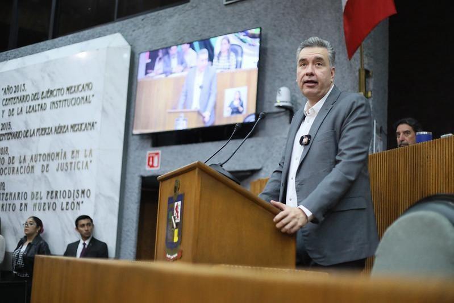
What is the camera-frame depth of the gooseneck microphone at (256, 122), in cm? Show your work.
Edges: (264, 112), (222, 166)
True size across the view ≈ 31.9 cm
Size in pixels = √((264 − 222)² + (166 − 112)²) = 68 px
Focal length ≈ 580 px
Depth = focal length × true size / size in pixels = 580 × 31.9 / 68 = 272.1 cm
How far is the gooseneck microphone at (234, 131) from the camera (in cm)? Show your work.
Edges: (240, 123), (206, 163)
True size across the view ≈ 24.2 cm
Size in pixels = √((240 − 206)² + (163 − 123)²) = 52 px
Depth = focal length × true size / size in pixels = 580 × 24.2 / 52 = 269.9 cm
